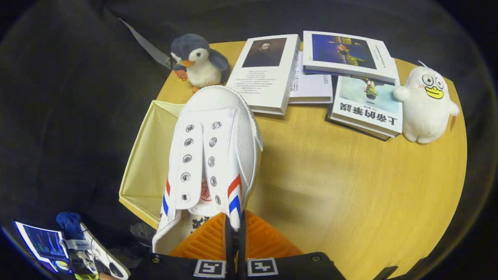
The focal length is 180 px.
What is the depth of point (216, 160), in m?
0.135
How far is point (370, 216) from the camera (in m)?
0.295
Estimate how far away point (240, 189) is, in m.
0.130
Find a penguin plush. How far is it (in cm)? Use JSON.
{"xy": [202, 62], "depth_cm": 43.1}
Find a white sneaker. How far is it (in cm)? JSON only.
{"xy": [217, 138], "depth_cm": 14.0}
